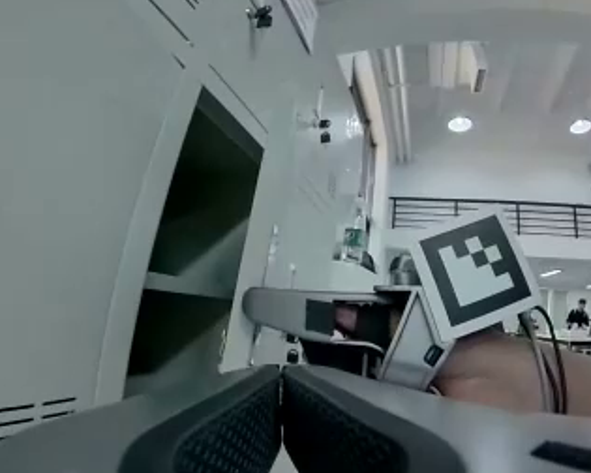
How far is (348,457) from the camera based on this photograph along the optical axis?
6.8cm

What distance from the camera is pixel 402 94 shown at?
192.01 inches

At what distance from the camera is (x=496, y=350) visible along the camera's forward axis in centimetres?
15.4

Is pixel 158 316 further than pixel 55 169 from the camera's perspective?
Yes

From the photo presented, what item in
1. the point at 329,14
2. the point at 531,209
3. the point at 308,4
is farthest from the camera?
the point at 531,209

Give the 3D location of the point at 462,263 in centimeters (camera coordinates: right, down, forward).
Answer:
(9.4, 1.6, 14.9)

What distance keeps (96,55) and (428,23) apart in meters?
1.754

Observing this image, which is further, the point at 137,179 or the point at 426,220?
the point at 426,220

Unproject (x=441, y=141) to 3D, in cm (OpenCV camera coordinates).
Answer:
(340.7, -216.6, 605.2)

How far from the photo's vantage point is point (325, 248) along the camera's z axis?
71.9 cm

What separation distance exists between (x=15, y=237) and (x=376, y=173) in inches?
257.52

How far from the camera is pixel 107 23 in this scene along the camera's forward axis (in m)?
0.160

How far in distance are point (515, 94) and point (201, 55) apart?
244.54 inches

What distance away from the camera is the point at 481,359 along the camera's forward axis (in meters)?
0.154

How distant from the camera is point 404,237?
6.156 metres

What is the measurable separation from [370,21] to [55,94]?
1.778 m

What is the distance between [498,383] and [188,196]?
1.948 feet

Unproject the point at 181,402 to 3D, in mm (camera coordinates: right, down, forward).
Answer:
(-32, 48, 70)

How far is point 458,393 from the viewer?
0.156m

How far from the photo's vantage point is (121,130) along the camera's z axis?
0.636 feet

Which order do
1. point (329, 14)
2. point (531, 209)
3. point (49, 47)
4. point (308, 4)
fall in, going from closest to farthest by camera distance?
1. point (49, 47)
2. point (308, 4)
3. point (329, 14)
4. point (531, 209)

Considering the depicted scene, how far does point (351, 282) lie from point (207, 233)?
451 millimetres
